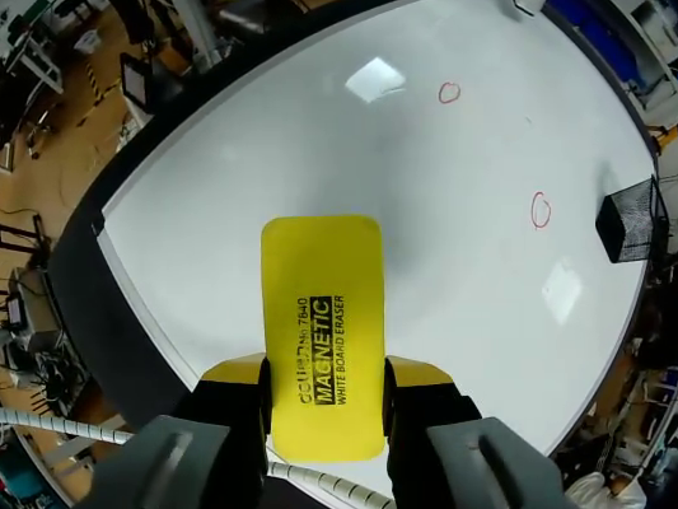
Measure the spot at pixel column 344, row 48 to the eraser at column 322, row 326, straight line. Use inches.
Close to 11.2in.
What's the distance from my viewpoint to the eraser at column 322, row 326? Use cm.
About 9.3cm from the camera.
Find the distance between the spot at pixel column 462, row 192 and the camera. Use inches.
Close to 8.6in.
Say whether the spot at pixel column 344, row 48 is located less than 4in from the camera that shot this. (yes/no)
no
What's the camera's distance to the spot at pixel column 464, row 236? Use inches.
Estimated at 8.4in.
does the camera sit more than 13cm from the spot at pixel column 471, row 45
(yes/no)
yes
